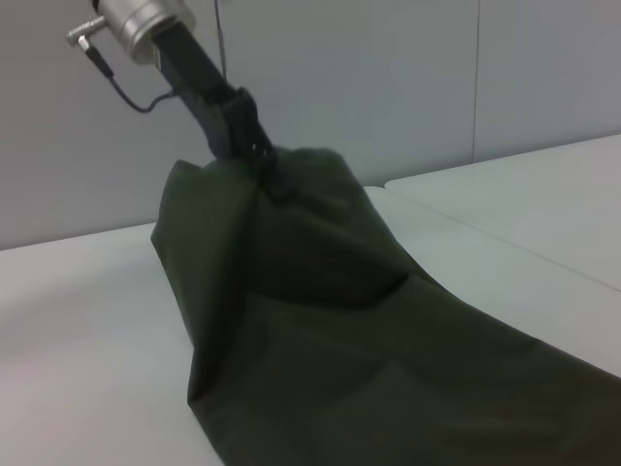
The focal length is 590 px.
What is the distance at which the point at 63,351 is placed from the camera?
18.46 inches

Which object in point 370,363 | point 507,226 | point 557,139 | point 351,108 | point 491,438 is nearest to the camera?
point 491,438

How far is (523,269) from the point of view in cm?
55.2

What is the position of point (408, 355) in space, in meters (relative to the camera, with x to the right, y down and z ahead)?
(0.065, 0.085, 0.411)

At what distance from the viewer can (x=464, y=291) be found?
20.38 inches

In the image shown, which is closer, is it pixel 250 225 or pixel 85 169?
pixel 250 225

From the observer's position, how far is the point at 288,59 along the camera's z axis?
2.511 feet

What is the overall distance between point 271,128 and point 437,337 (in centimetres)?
44.1

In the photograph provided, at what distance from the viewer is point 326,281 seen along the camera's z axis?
48.7cm

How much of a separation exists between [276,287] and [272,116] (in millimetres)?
362

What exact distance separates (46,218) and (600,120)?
0.891m

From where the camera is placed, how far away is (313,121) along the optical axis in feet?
2.652

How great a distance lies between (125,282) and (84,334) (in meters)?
0.100

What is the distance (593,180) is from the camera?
808 millimetres

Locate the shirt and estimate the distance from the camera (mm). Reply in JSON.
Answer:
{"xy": [369, 350], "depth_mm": 418}

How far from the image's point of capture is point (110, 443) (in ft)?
1.189

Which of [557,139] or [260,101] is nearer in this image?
[260,101]

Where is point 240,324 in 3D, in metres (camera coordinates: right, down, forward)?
(-0.058, 0.069, 0.453)
